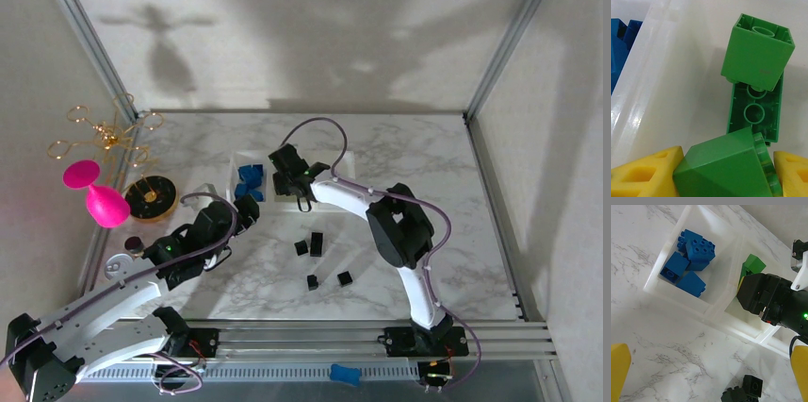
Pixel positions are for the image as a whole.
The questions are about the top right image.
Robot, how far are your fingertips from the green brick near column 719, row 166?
approx 0.9 inches

